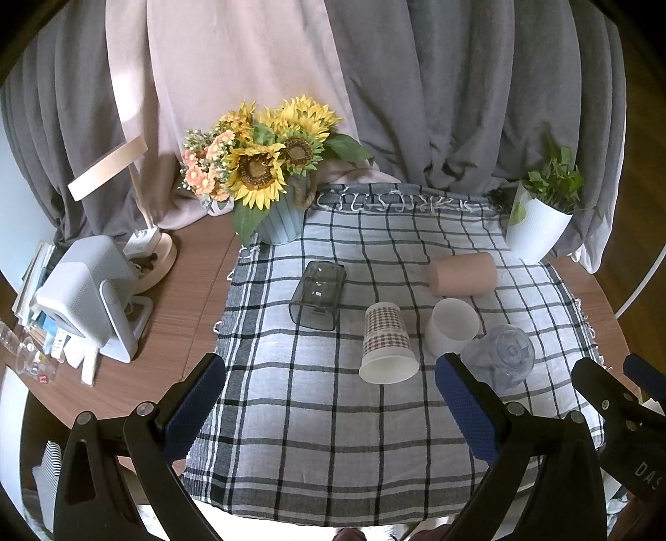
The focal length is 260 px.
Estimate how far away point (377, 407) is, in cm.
30.0
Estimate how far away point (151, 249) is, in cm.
47.7
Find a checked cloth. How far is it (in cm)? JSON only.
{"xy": [316, 420], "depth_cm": 29.2}
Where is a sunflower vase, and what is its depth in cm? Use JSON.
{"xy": [275, 217], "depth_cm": 45.2}
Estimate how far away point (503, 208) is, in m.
0.531
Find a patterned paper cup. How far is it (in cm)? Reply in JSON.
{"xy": [388, 343], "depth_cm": 28.9}
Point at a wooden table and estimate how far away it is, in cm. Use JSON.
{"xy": [187, 287], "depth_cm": 45.6}
